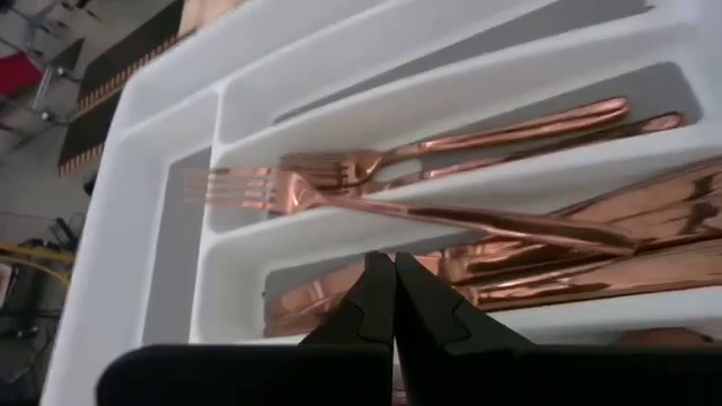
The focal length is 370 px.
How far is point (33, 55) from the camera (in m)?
3.172
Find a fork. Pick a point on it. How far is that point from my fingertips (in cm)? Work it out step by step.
Where the fingertips would meet: at (397, 270), depth: about 11.0 cm
Fork: at (334, 169), depth: about 21.7 cm
Forward = object depth - fingertip depth = 21.7 - 11.0 = 10.7 cm
Right of the fingertips: about -2.8 cm
Down from the fingertips: about -4.1 cm
Straight-line distance = sqrt(forward^2 + right^2 + down^2) = sqrt(10.7^2 + (-2.8)^2 + (-4.1)^2) = 11.8 cm
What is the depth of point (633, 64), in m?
0.168
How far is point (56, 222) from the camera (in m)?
2.272
